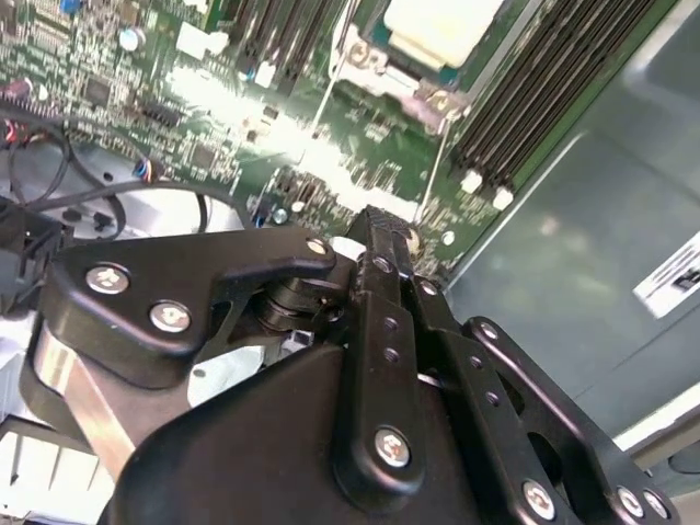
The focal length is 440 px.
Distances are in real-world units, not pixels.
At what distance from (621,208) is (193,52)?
0.204 m

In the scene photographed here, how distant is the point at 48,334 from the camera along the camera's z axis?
0.067 m

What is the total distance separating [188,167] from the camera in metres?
0.239

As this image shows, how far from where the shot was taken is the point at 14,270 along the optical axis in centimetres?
18.7

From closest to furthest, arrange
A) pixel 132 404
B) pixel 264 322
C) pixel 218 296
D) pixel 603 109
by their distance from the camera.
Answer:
pixel 132 404 → pixel 218 296 → pixel 264 322 → pixel 603 109

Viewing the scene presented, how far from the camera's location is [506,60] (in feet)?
0.674

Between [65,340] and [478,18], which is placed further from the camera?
[478,18]

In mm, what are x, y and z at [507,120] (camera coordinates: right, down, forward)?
(80, -72, 219)

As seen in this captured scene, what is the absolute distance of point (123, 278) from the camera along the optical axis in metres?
0.071

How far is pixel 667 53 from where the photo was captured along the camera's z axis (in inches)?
7.51

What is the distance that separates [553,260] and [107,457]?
191 mm

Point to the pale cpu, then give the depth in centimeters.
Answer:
(444, 23), 19.0 centimeters

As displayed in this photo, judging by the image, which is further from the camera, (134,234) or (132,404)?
(134,234)

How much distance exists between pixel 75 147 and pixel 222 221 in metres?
0.092

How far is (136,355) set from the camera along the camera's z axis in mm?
64

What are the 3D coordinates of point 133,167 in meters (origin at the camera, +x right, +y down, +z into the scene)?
(-0.127, -0.056, 0.251)

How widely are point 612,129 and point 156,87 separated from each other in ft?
0.723

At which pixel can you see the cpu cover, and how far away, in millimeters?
[406, 94], 208 millimeters

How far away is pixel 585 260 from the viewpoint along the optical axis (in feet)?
0.599
